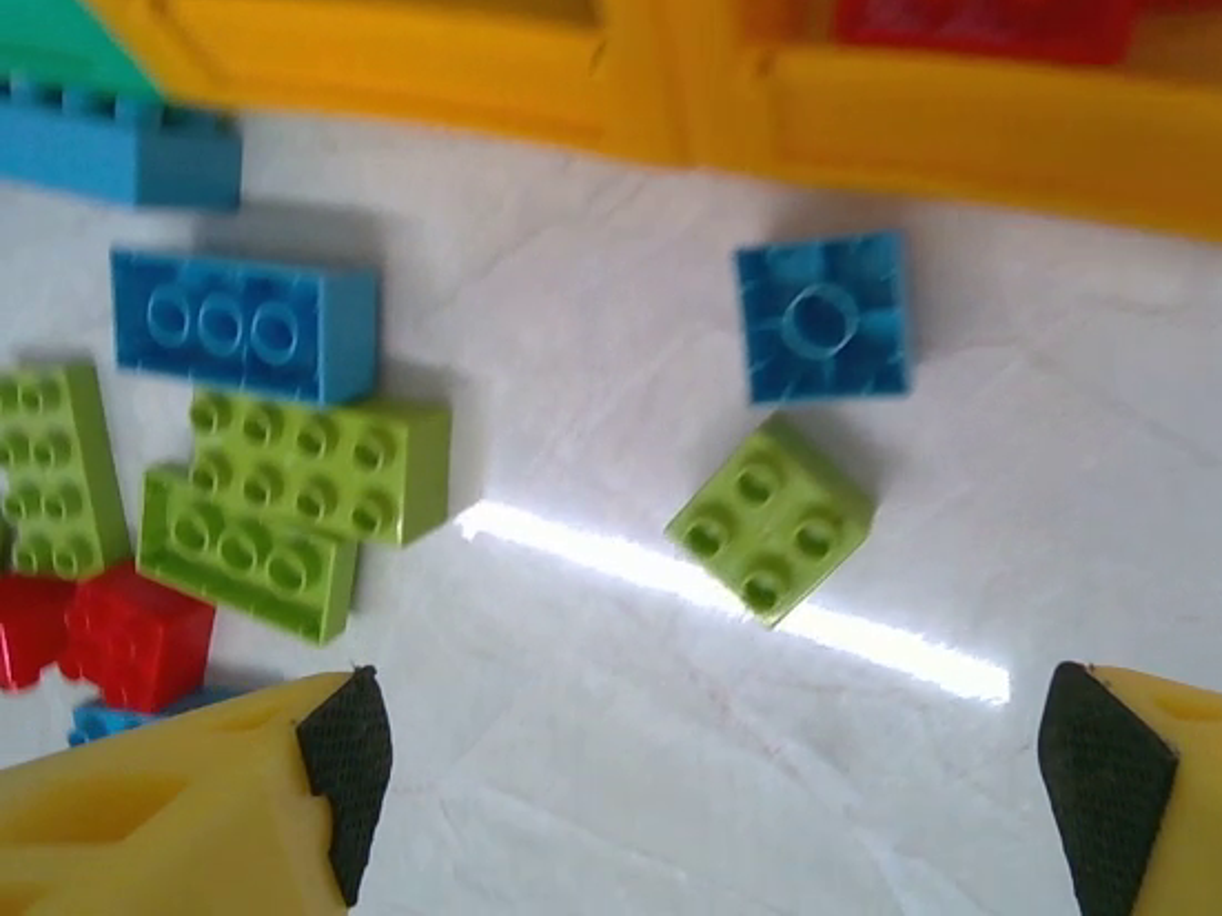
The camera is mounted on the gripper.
Input: Would a finger opening of 0.02 metres be too small for the small lime lego at column 770, row 515?
Output: yes
Input: Is the small blue lego at column 823, row 313 too wide to fit between gripper fingers that open to 0.06 metres?
Output: no
Input: The small blue lego at column 823, row 313 remains still. In the picture, must the small lime lego at column 770, row 515 travel down or up to get to it?
Output: up
